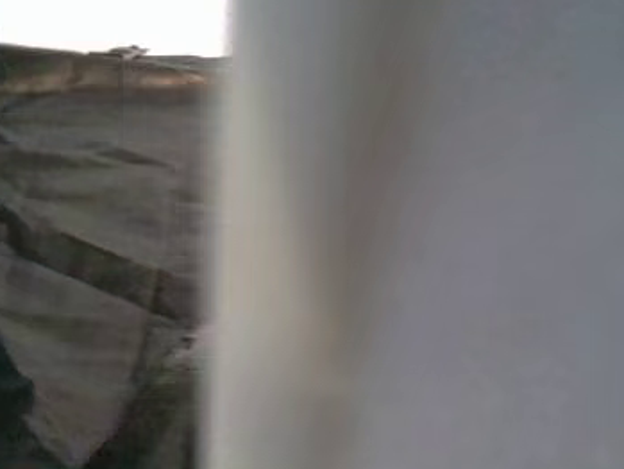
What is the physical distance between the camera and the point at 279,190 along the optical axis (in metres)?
0.17

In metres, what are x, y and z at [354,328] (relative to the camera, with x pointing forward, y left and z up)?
(0.159, -0.010, -0.021)

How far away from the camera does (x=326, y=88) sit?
0.18m

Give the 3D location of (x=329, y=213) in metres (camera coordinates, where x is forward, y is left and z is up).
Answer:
(0.170, -0.004, 0.005)

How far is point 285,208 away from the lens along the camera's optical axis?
174 millimetres

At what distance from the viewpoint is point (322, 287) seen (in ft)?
0.54

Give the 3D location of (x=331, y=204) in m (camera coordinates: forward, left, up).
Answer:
(0.170, -0.005, 0.007)

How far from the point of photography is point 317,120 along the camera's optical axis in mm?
176

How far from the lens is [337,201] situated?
17.0 centimetres

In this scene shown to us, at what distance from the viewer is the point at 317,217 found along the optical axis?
0.559ft

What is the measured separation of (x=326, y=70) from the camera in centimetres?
17.7

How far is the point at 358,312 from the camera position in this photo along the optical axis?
160 mm
